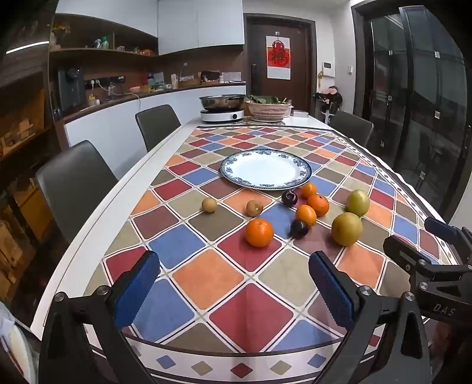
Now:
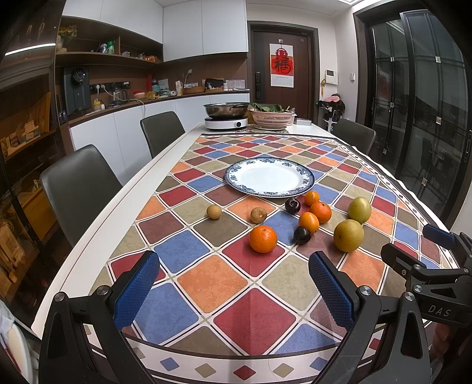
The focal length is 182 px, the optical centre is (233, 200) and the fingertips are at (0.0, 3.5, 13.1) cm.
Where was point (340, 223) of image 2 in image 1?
[338, 216]
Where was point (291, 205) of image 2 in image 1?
[288, 197]
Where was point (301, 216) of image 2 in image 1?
[298, 209]
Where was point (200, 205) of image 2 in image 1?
[195, 198]
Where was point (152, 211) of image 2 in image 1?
[146, 206]
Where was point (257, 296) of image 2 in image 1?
[253, 291]
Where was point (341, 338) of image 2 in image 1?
[339, 335]
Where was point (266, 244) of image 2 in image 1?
[262, 238]
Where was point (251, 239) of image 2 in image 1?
[247, 232]
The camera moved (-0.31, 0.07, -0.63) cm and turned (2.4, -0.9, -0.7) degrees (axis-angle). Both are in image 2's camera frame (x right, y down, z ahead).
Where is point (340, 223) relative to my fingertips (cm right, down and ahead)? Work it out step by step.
Match in image 1: (338, 216)
Lens distortion: too large to triangulate
Depth by eye ~ 23.6 cm
Right of the camera ~ 15.9 cm
Down from the camera ~ 3.3 cm
Offset = (right, down, depth) - fingertips = (15.9, 3.3, 23.6) - (0.0, 3.5, 13.1) = (15.9, -0.2, 10.5) cm
If I closed now, would that point be between the fingertips? no
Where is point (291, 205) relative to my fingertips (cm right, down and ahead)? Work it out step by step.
Match in image 1: (288, 197)
Lens distortion: small
Without the rotation = (288, 197) rotated by (-2.4, 0.9, 0.7) degrees = (291, 205)
Disparity in x = 291 - 291 = 0 px, too small to triangulate
Depth by eye ~ 31.0 cm
Right of the camera ~ 10.2 cm
Down from the camera ~ 0.8 cm
Offset = (right, down, depth) - fingertips = (10.2, 0.8, 31.0) - (0.0, 3.5, 13.1) = (10.2, -2.7, 17.9) cm
If I closed now, would that point be between the fingertips? no
